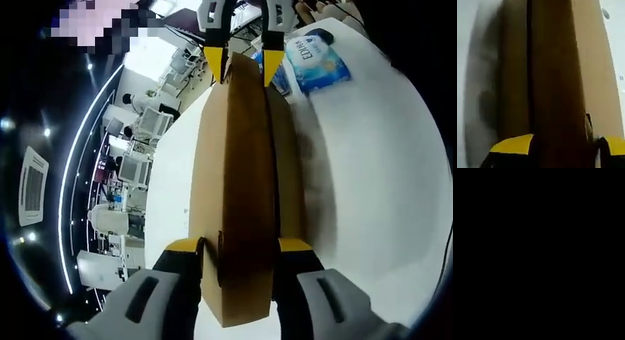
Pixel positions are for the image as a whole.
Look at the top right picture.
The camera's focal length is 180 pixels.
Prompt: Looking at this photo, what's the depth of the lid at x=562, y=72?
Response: 12.4 cm

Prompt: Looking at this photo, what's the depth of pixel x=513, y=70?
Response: 18.5 cm

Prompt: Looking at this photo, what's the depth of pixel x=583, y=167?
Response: 10.1 cm

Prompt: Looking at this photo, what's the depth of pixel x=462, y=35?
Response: 22.1 cm

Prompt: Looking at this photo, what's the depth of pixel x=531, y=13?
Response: 15.6 cm

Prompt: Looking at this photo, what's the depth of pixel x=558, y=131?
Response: 11.6 cm

